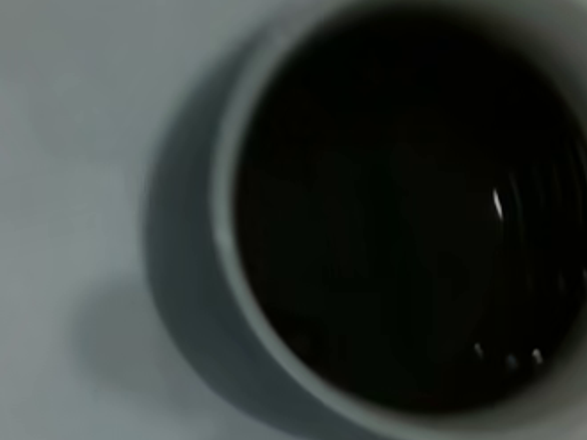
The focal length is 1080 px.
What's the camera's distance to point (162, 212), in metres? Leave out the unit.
0.256
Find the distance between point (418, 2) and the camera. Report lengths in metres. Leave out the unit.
0.271
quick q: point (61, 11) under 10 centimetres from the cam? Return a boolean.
False
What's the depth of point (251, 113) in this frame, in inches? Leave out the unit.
10.2
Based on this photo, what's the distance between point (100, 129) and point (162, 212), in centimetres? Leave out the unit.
2.5
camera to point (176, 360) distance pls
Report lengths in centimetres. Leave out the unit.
25.4
